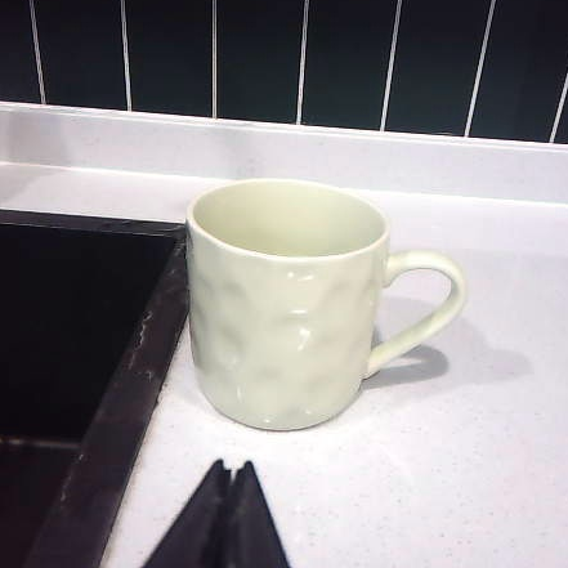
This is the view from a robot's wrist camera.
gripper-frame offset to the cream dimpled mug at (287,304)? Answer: Right: 3 millimetres, down: 59 millimetres and forward: 130 millimetres
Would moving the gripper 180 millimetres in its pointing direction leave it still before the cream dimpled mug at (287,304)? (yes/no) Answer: No
